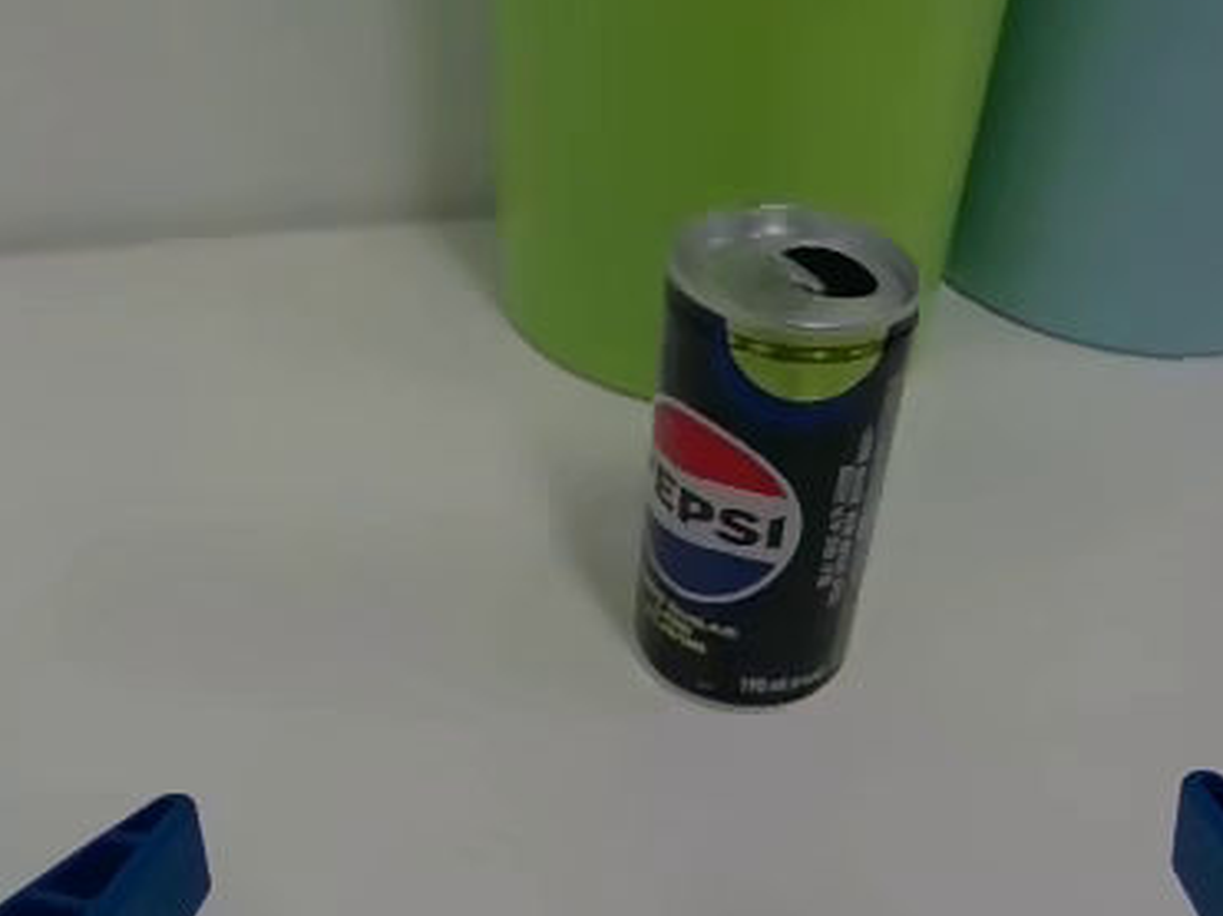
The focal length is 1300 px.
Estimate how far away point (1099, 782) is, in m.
0.287
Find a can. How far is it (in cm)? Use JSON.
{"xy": [781, 378], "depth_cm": 24.9}
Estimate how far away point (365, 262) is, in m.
0.467
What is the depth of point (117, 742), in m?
0.276
